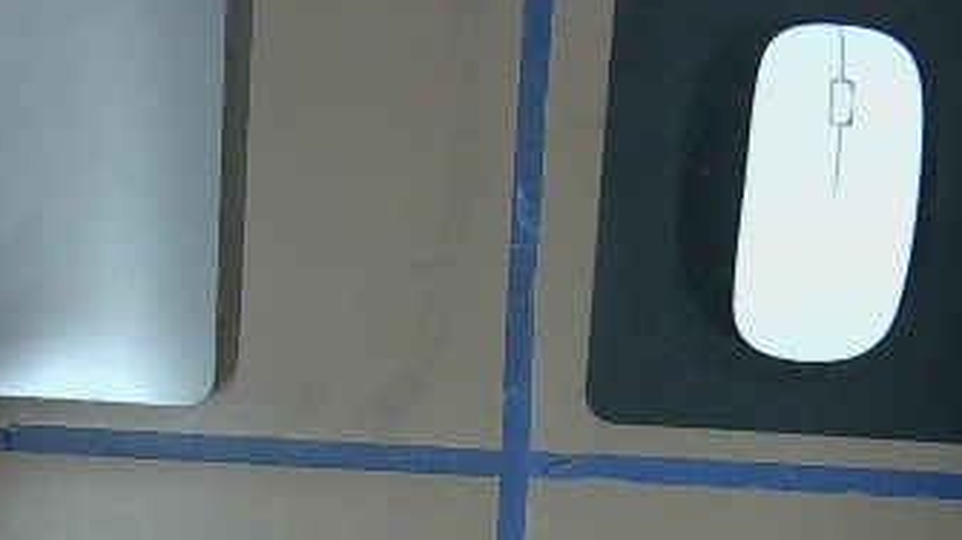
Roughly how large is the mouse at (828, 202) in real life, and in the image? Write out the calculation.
True size ≈ 11.2 cm
Edges: (811, 360), (849, 23)
Apparent size = √((849 − 811)² + (360 − 23)²) = 339 px
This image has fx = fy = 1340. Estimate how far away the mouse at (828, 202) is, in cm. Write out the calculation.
Depth = focal length × true size / apparent size = 1340 × 11.2 / 339 = 44.3 cm
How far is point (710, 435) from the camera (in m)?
0.477
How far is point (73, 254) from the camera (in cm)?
45.6
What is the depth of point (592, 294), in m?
0.469
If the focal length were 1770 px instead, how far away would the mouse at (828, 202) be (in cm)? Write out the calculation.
Depth = focal length × true size / apparent size = 1770 × 11.2 / 339 = 58.5 cm
